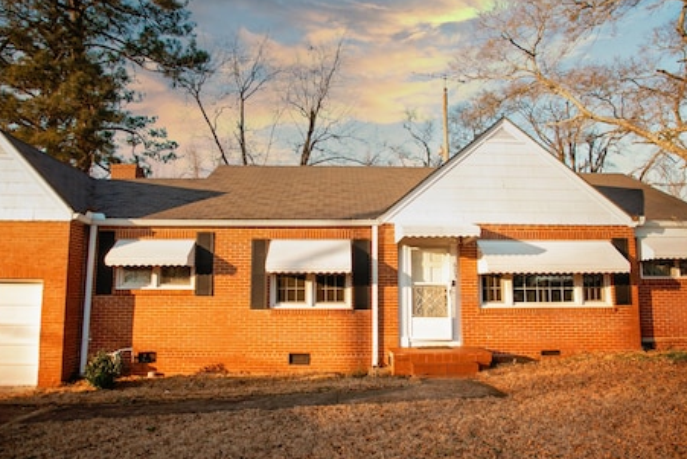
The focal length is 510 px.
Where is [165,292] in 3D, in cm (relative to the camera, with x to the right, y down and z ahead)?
(-399, 141, 1142)

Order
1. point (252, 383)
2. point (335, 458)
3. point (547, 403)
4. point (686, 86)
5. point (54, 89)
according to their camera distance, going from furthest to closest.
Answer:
point (54, 89), point (686, 86), point (252, 383), point (547, 403), point (335, 458)

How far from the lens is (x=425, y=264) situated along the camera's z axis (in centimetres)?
1173

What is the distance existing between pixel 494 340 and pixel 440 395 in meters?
3.66

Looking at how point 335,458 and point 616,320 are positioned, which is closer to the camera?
point 335,458

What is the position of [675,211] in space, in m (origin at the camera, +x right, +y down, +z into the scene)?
(8.46, -0.45, 12.73)

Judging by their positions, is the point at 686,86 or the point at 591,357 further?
the point at 686,86

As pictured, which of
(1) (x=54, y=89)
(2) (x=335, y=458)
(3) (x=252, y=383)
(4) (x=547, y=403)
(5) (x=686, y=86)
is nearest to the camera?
(2) (x=335, y=458)

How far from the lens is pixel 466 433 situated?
5902 mm

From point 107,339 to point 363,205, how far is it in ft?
21.6

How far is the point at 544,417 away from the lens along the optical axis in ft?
21.0

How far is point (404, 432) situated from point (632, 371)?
519 centimetres

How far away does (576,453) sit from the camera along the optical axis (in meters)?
5.05

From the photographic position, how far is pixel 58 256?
1078cm

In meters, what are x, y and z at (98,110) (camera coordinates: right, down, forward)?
(-9.25, -4.46, 19.57)

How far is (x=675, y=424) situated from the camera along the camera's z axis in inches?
223

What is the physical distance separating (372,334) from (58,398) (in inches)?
246

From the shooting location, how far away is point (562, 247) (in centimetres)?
1137

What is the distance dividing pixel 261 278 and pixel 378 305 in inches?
107

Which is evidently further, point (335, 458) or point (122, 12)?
point (122, 12)

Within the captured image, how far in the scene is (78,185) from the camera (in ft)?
41.2

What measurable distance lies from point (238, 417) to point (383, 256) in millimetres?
5408

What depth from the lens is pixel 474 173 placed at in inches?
465
